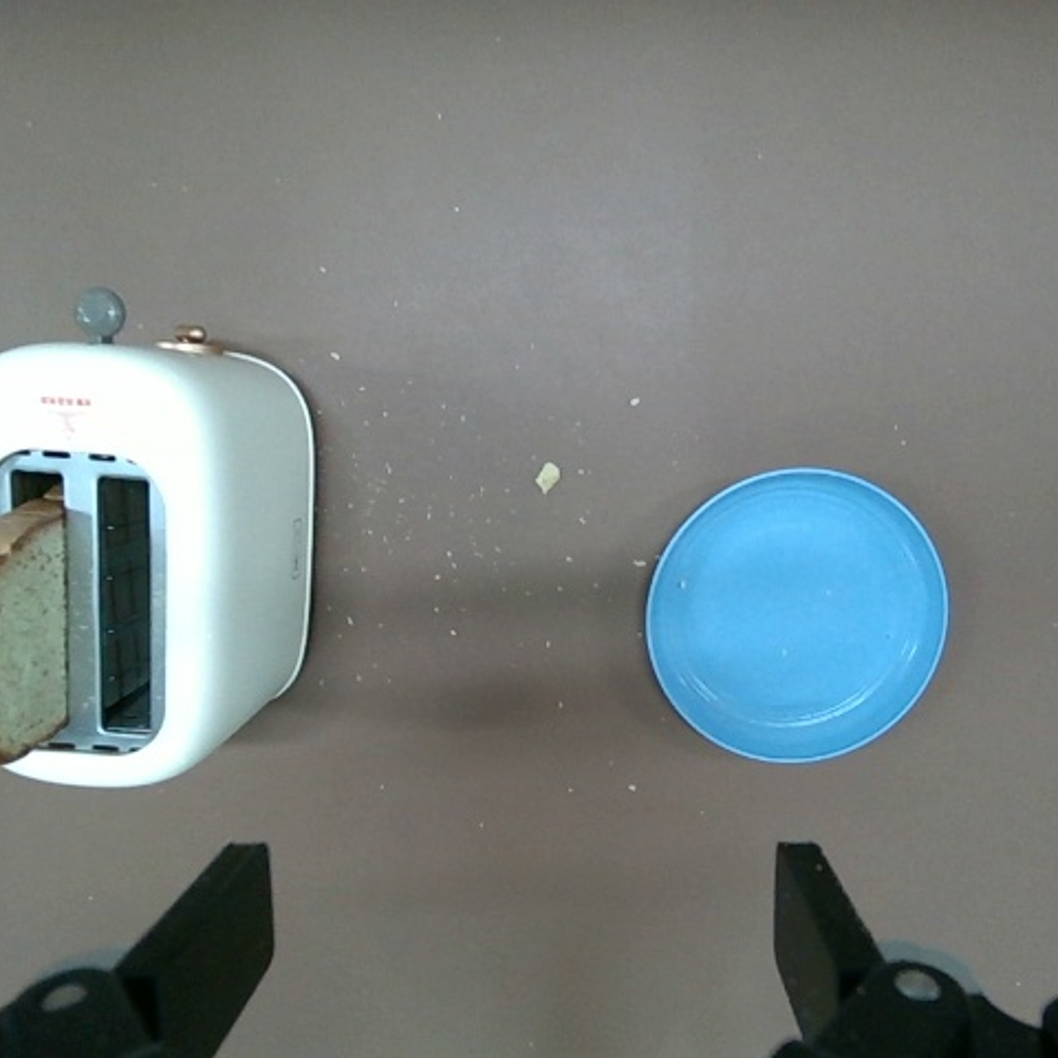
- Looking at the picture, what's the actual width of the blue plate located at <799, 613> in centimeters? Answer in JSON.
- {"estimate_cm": 20.0}
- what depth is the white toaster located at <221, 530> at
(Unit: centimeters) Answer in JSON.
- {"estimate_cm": 42.1}
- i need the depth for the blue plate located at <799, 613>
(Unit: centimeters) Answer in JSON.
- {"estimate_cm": 57.5}
